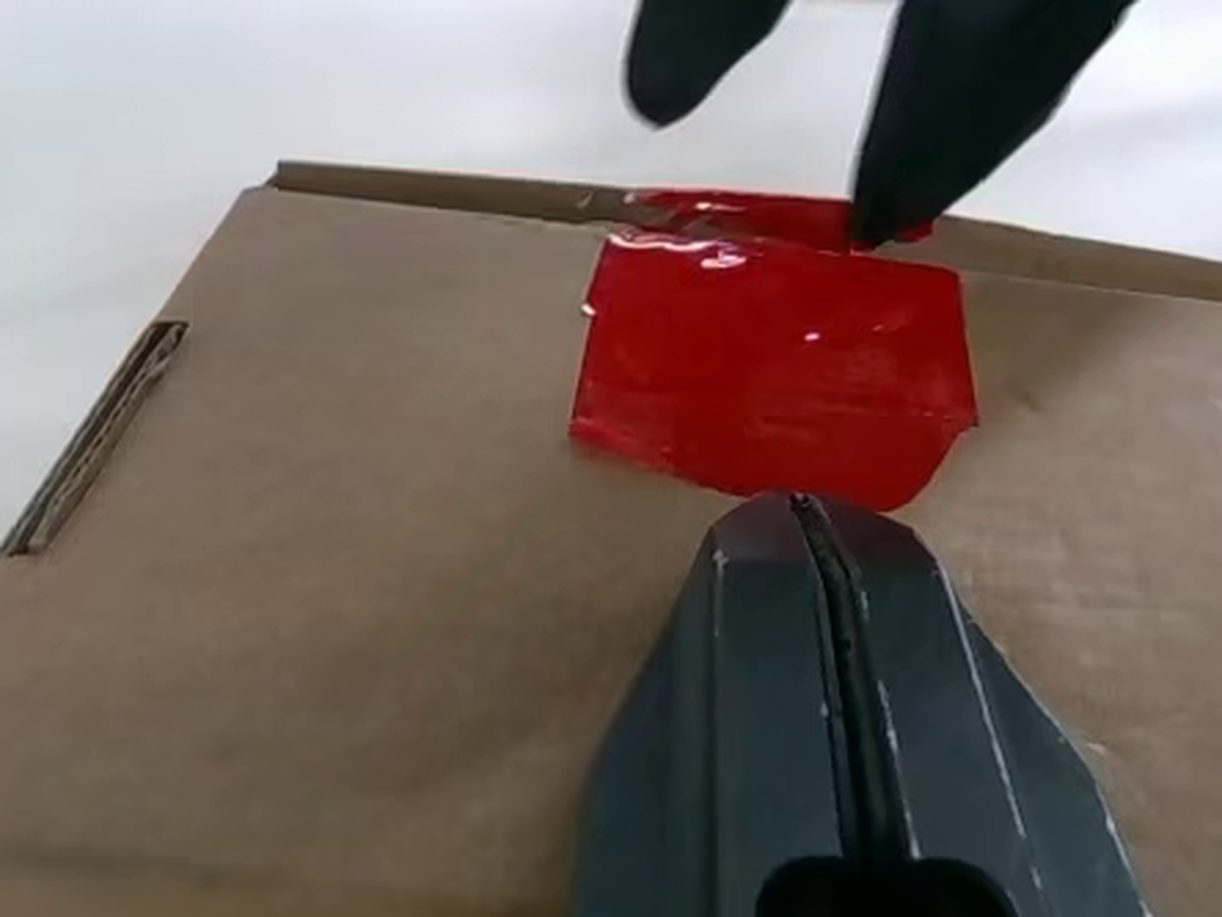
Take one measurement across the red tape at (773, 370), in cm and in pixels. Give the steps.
Real size: about 4.2 cm
Endpoints: (587, 344), (971, 399)
Size in pixels = sqrt((971 - 587)^2 + (399 - 344)^2) = 388 px
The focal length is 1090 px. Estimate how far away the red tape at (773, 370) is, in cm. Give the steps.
Distance from the camera = focal length * real size / size in pixels = 1090 * 4.2 / 388 = 11.8 cm
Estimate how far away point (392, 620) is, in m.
0.093
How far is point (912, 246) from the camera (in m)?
0.144
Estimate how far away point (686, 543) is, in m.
0.103
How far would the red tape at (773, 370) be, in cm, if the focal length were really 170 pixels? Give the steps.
Distance from the camera = focal length * real size / size in pixels = 170 * 4.2 / 388 = 1.8 cm
